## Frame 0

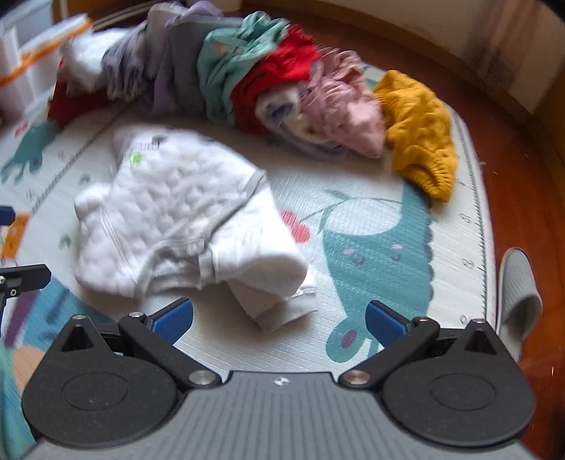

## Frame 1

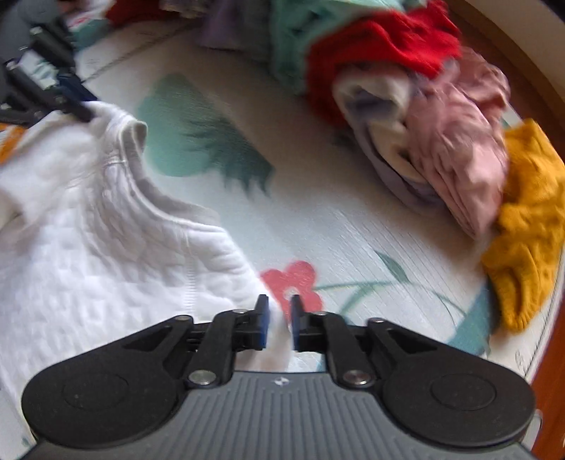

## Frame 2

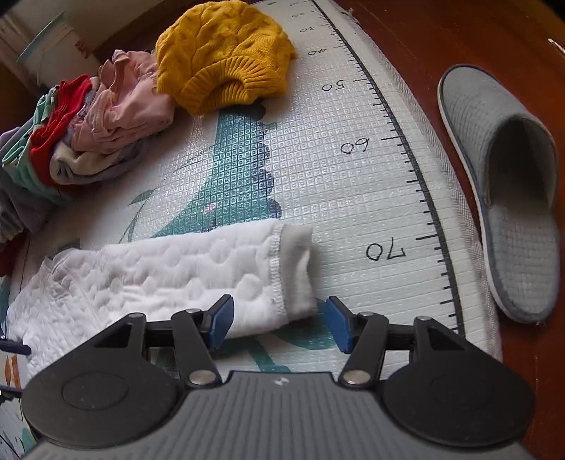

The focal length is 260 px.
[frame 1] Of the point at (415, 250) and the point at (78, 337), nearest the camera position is the point at (78, 337).
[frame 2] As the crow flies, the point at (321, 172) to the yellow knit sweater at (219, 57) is 22.0 centimeters.
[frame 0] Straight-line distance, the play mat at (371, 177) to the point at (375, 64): 59.5 centimeters.
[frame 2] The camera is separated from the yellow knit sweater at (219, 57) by 27.4 centimeters.
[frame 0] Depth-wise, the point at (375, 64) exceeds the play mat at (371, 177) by 28.9 centimeters.
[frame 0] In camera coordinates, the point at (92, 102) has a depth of 41.2 centimeters.
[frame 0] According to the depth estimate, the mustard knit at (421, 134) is 40.8 centimeters from the camera.
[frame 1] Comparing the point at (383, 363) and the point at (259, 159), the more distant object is the point at (259, 159).
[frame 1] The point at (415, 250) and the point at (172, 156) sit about 26.4 centimeters from each other.
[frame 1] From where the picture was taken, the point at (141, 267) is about 15.8 centimeters away.
